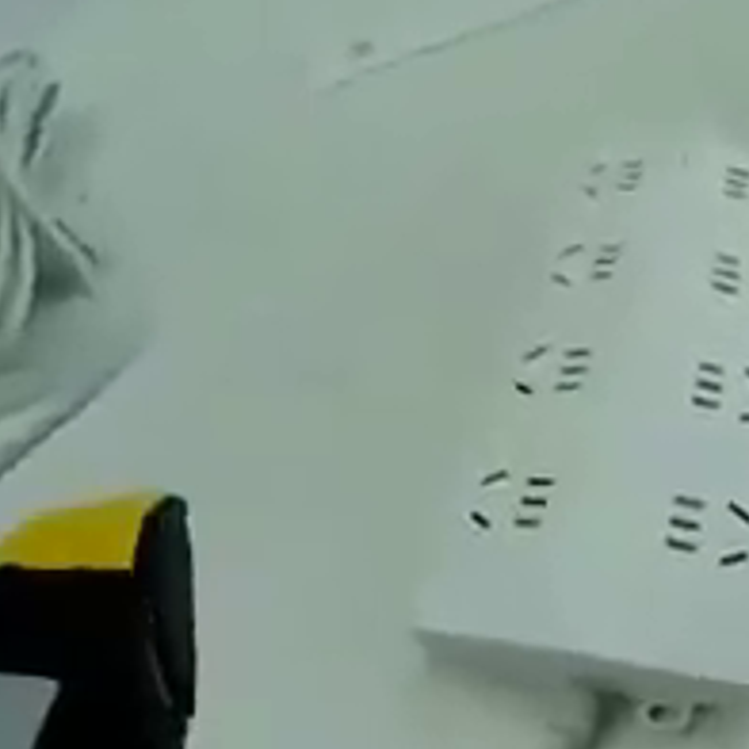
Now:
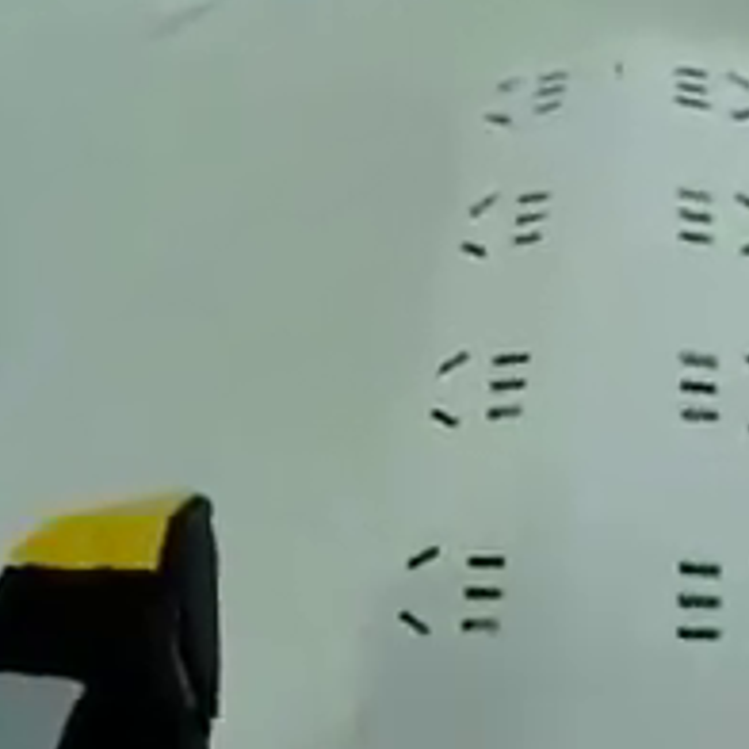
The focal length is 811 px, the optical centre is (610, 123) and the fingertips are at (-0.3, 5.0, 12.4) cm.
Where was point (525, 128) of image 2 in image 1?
[607, 199]
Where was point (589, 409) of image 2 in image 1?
[628, 392]
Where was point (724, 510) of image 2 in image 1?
[712, 467]
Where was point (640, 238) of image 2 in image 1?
[682, 284]
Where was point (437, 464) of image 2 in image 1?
[513, 416]
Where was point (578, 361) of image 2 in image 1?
[625, 359]
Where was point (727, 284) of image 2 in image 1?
[742, 322]
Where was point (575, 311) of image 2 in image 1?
[627, 327]
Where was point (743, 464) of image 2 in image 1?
[731, 440]
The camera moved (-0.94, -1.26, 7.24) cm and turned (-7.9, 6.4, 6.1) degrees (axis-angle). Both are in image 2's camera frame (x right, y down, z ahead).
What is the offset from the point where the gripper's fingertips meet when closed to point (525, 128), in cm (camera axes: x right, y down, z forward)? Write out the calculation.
In image 1: (607, 199)
Lens distortion: small
Corrected for the turn = (607, 199) rotated by (7.9, -6.4, -6.1) degrees = (518, 92)
Parallax in y = 92 - 128 = -36 px
Pixels from centre = 92 - 123 = -31 px
Depth = (focal length · move down - pixels from centre · move ahead) / parallax = (811 · (-1.26) - (-31) · 7.24) / (-36) = (-1021.86 - (-224.44)) / (-36) = -797.42 / (-36) = 22.2 cm
Right of the camera = (x - centre x) · depth / focal length = (525 - 610) · 22.2 / 811 = -2.3 cm
Down from the camera = (y - centre y) · depth / focal length = (128 - 123) · 22.2 / 811 = 0.1 cm
From the fingertips = (right, down, depth) - fingertips = (-2.3, 0.1, 22.2) - (-0.3, 5.0, 12.4) = (-2.0, -4.9, 9.8) cm
Between the fingers? no
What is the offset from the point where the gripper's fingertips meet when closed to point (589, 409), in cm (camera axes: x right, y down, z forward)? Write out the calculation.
In image 1: (628, 392)
Lens distortion: small
Corrected for the turn = (628, 392) rotated by (7.9, -6.4, -6.1) degrees = (560, 275)
Parallax in y = 275 - 409 = -134 px
Pixels from centre = 275 - 123 = 152 px
Depth = (focal length · move down - pixels from centre · move ahead) / parallax = (811 · (-1.26) - 152 · 7.24) / (-134) = (-1021.86 - 1100.48) / (-134) = -2122.34 / (-134) = 15.8 cm
Right of the camera ≈ -0.4 cm
Down from the camera ≈ 5.8 cm
From the fingertips = (right, down, depth) - fingertips = (-0.4, 5.8, 15.8) - (-0.3, 5.0, 12.4) = (-0.1, 0.8, 3.4) cm
Between the fingers? no
